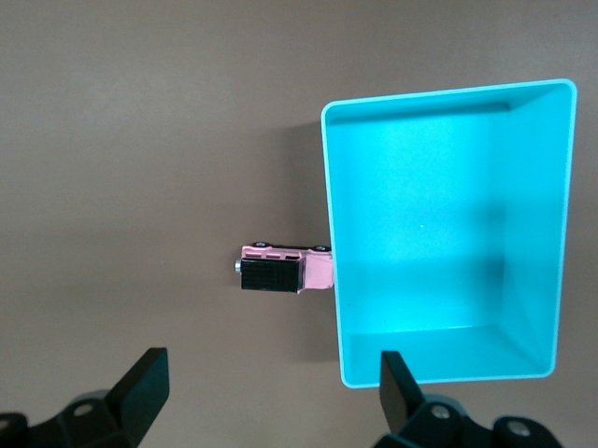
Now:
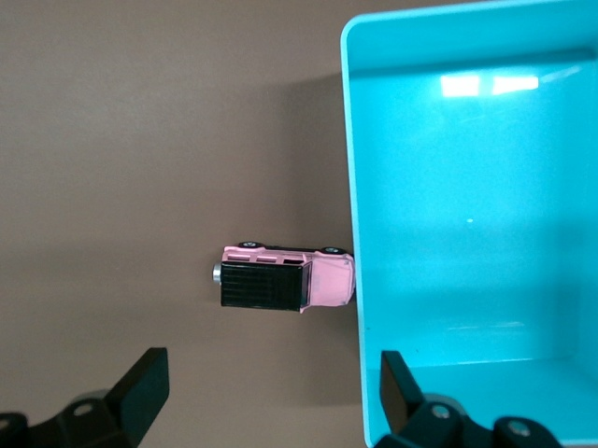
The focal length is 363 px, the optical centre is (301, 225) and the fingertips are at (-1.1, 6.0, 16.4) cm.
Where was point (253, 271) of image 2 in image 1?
[264, 265]
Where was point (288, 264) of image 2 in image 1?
[288, 259]
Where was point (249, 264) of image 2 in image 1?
[261, 260]
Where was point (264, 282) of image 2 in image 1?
[272, 272]
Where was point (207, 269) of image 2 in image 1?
[229, 262]
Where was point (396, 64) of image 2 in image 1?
[364, 115]
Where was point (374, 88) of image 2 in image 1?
[348, 131]
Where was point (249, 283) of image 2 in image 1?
[261, 273]
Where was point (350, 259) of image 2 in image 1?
[332, 255]
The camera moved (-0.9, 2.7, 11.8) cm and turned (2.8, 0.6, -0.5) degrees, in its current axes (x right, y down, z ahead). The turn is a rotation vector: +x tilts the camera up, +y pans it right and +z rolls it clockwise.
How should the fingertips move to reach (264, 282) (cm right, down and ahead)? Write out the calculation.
In image 1: (272, 272)
Lens distortion: small
Corrected for the turn = (272, 272) rotated by (-2.8, -0.6, 0.5) degrees = (267, 290)
Disparity in y = 290 - 282 = 8 px, too small to triangulate
Estimated depth ≈ 29.9 cm
Right of the camera = (x - centre x) * depth / focal length = (264 - 301) * 29.9 / 363 = -3.0 cm
Down from the camera = (y - centre y) * depth / focal length = (282 - 225) * 29.9 / 363 = 4.7 cm
From the fingertips = (right, down, depth) - fingertips = (-3.0, 4.7, 29.9) - (-1.1, 6.0, 16.4) = (-1.9, -1.3, 13.5) cm
Would closing now pinch that exact spot? no
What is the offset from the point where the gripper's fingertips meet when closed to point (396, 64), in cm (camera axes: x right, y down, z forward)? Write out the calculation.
In image 1: (364, 115)
Lens distortion: small
Corrected for the turn = (364, 115) rotated by (-2.8, -0.6, 0.5) degrees = (360, 135)
Disparity in y = 135 - 64 = 71 px
Pixels from centre = 135 - 225 = -90 px
Depth = (focal length * move down - pixels from centre * move ahead) / disparity = (363 * 2.7 - (-90) * 11.8) / 71 = (980.1 - (-1062)) / 71 = 2042.1 / 71 = 28.8 cm
Right of the camera ≈ 7.6 cm
Down from the camera ≈ -12.9 cm
From the fingertips = (right, down, depth) - fingertips = (7.6, -12.9, 28.8) - (-1.1, 6.0, 16.4) = (8.7, -18.9, 12.4) cm
Would closing now pinch that exact spot? no
